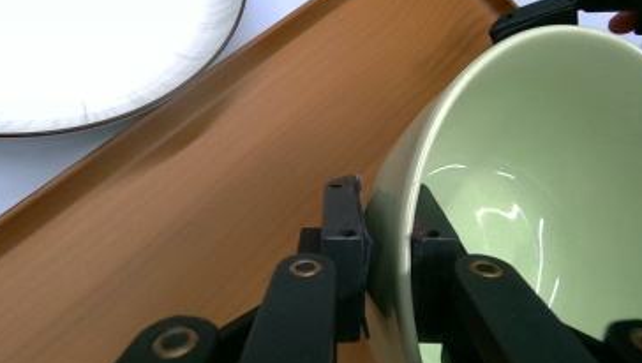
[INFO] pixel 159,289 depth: 15.8 centimeters
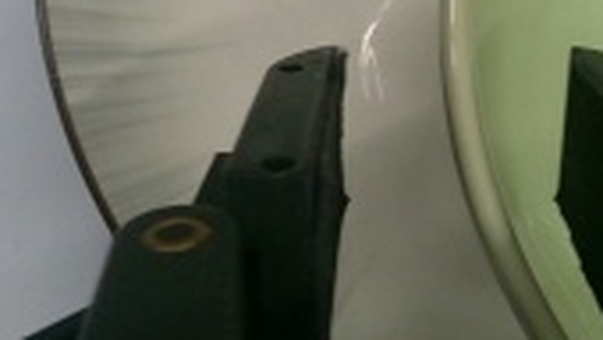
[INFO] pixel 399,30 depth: 13.9 centimeters
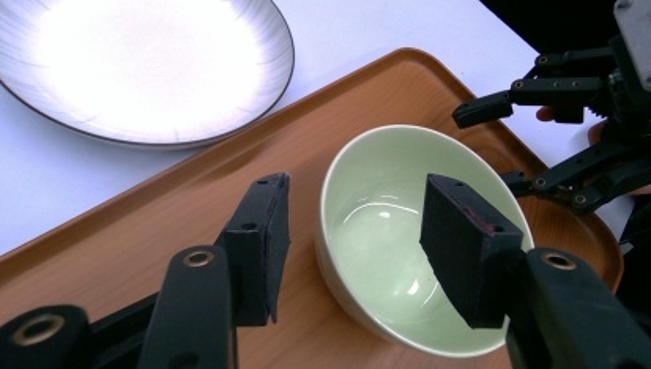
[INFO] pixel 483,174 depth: 20.5 centimeters
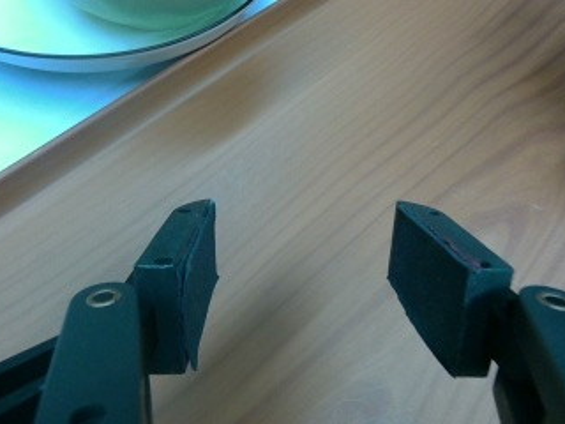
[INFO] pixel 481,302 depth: 7.3 centimeters
